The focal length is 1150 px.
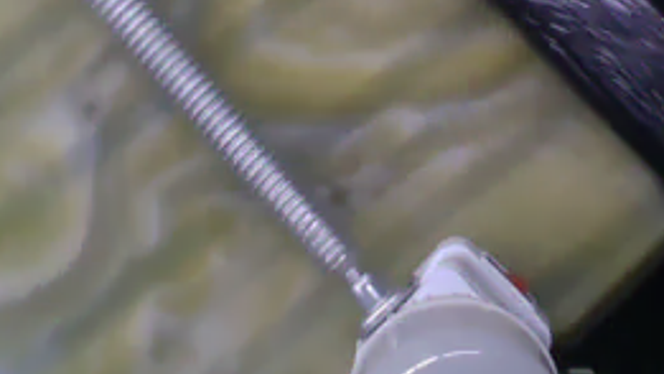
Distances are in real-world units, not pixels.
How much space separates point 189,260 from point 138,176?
0.03m

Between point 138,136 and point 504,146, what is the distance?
0.11 m

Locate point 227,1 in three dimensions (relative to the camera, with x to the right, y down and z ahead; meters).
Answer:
(-0.031, -0.056, 0.347)

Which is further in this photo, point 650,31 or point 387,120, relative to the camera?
point 387,120

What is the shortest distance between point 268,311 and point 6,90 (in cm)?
10.3

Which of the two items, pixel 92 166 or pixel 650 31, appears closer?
pixel 650 31

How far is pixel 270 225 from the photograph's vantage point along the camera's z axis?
0.35 metres

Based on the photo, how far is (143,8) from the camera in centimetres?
34.0

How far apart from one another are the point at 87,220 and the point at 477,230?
0.383ft

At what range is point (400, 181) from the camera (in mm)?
344

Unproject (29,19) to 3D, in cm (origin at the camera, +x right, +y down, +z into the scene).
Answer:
(-9.0, -5.1, 35.6)

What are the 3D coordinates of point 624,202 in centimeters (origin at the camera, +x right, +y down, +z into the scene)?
(8.6, 0.5, 33.5)

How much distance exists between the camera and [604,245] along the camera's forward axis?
1.106 ft

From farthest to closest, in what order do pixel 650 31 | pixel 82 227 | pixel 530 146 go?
1. pixel 82 227
2. pixel 530 146
3. pixel 650 31

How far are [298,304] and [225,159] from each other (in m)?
0.05

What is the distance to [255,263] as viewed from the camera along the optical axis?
1.158ft

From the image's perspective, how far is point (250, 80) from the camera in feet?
1.14

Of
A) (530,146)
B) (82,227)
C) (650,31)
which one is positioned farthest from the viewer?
(82,227)

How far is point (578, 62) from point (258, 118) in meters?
0.10

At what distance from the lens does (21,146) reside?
361mm

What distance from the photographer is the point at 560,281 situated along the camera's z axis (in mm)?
340

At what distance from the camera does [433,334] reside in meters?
0.23
